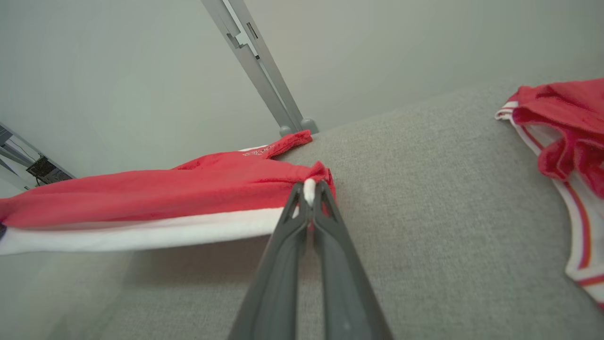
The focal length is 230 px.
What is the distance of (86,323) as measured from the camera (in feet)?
0.791

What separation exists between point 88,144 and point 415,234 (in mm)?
1099

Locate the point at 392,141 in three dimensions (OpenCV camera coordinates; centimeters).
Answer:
(9.6, -3.0, 24.7)

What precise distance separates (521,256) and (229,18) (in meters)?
0.608

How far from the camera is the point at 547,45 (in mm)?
450

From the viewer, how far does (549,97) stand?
157 millimetres

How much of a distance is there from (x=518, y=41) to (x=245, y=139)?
2.305 ft

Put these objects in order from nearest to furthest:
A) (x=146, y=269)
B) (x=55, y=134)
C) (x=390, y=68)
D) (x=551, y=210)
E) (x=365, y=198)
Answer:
(x=551, y=210), (x=365, y=198), (x=146, y=269), (x=390, y=68), (x=55, y=134)

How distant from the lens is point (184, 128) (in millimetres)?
728

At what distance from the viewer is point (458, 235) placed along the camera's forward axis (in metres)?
0.151

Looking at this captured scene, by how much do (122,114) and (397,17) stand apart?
810mm

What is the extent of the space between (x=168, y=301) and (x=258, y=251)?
9.9 cm

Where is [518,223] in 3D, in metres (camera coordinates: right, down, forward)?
(0.135, 0.033, 0.141)

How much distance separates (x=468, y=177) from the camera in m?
0.177

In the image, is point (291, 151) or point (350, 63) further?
point (350, 63)

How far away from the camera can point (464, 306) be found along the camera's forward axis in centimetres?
12.4

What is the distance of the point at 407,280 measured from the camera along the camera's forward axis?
0.145 m

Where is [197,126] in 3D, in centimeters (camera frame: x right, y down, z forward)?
(-32.2, -13.3, 71.7)

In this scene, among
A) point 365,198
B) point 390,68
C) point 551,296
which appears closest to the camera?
point 551,296

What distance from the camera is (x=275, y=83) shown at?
59.3 cm

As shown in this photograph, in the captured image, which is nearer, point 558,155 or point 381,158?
point 558,155

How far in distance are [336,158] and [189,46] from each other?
509mm

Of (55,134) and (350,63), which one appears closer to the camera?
(350,63)
